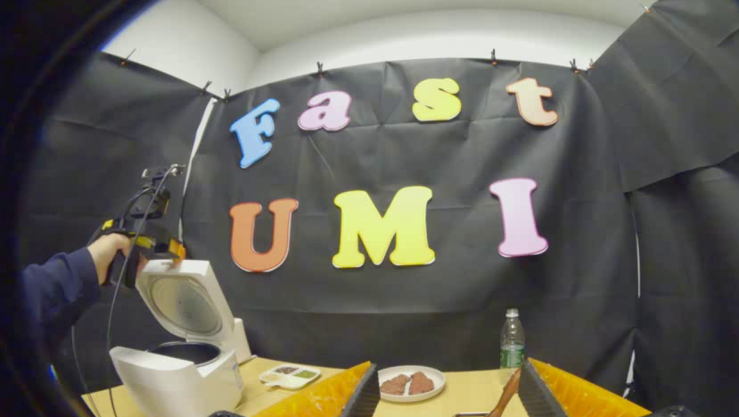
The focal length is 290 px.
Operator: If I'm looking through this camera, how far away is the point at [581, 69]?
1) 19 inches 2) 9 inches 3) 5 inches 4) 39 inches
Robot: 4) 39 inches
Operator: I wonder if the point at [392, 193] is further away from the camera than the wooden spoon seen at [493, 415].
1) Yes 2) No
Robot: 1) Yes
Operator: Depth reading at the point at [336, 371]?
1) 30 inches 2) 17 inches
Robot: 1) 30 inches
Operator: how far is it the point at [315, 93] to the wooden spoon seen at [493, 415]
1) 55 inches 2) 30 inches 3) 17 inches 4) 9 inches
Robot: 1) 55 inches
Operator: dist the point at [312, 233] to the point at [392, 193]?
1) 8 inches 2) 5 inches 3) 3 inches 4) 13 inches
Robot: 4) 13 inches
Operator: the point at [547, 167] further from lens than the point at [315, 93]
1) No 2) Yes
Robot: 1) No
Operator: Can you estimate how far the point at [581, 69] is from the point at [547, 167]?
1) 18 inches 2) 30 inches 3) 11 inches
Robot: 2) 30 inches
Operator: Depth reading at the point at [312, 233]?
1) 60 inches 2) 27 inches 3) 41 inches
Robot: 3) 41 inches
